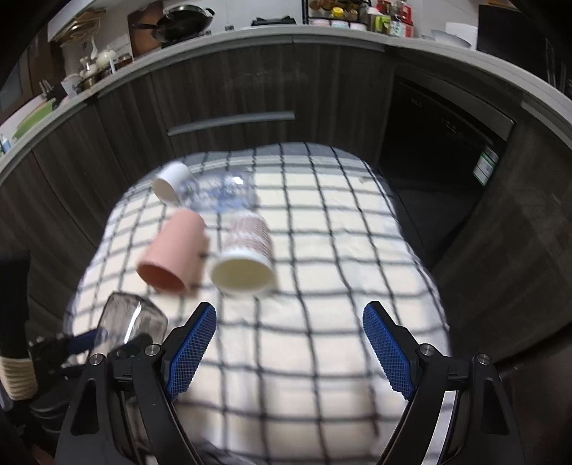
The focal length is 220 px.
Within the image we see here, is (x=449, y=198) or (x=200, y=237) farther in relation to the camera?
(x=449, y=198)

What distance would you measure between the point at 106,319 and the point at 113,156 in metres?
1.20

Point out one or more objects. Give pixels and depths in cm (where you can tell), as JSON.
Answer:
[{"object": "pink cup", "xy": [174, 254], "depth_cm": 23.5}, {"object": "cloth", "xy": [321, 279], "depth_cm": 27.7}, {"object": "paper cup", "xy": [246, 262], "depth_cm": 22.2}, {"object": "cluttered counter", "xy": [238, 39]}]

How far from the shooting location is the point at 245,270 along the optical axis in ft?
0.76

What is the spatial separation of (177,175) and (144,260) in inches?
8.04

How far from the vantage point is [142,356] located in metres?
0.07

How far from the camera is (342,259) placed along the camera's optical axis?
29.3 cm

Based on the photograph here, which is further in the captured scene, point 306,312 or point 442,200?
point 442,200

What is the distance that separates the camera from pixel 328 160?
1.482ft

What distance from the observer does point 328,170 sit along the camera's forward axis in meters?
0.43

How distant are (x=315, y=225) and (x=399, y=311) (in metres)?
0.18

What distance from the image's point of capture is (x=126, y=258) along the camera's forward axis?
305mm

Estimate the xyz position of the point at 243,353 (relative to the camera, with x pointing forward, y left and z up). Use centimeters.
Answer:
(22.0, 5.1, -12.0)

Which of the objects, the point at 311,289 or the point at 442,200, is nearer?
the point at 311,289

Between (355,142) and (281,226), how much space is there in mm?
799

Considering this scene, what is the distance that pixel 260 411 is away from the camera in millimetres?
179

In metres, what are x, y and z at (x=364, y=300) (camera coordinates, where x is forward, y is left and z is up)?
(0.253, -0.092, -0.067)

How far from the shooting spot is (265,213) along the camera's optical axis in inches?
14.08
